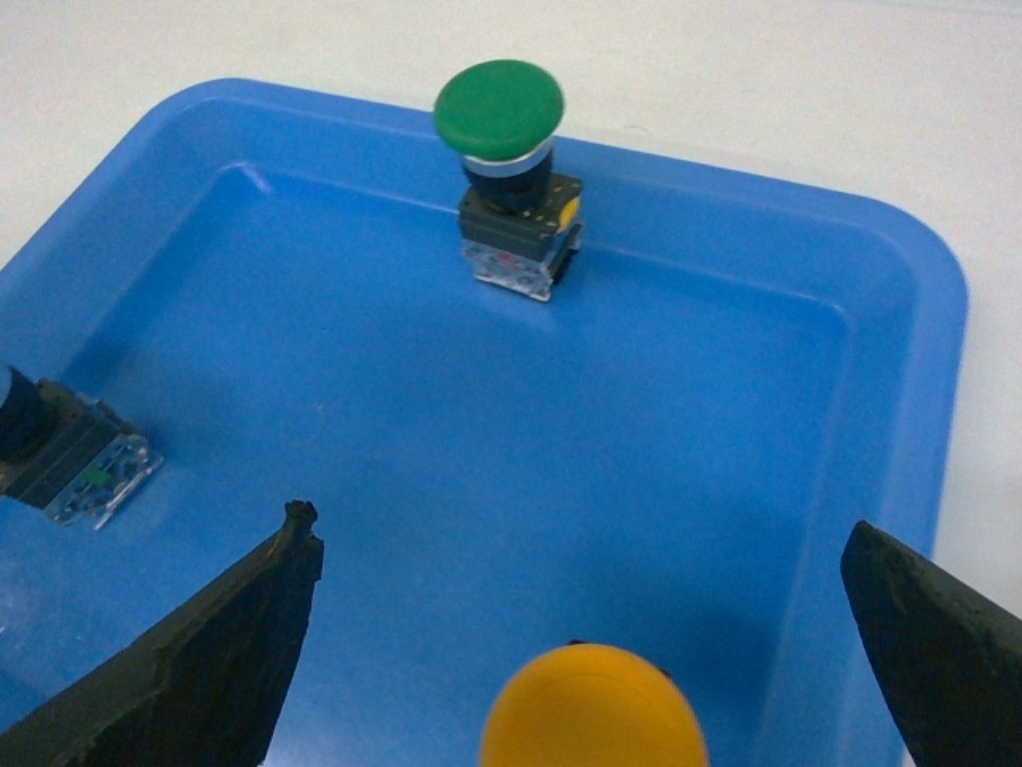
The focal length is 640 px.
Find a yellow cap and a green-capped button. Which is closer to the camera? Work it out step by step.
Yellow cap: pixel (594, 707), depth ~ 10.9 cm
Green-capped button: pixel (499, 109), depth ~ 18.1 cm
Comparison: 10.9 < 18.1
Closer to the camera: yellow cap
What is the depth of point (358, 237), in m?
0.27
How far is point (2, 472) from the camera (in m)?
0.19
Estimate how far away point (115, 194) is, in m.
0.26
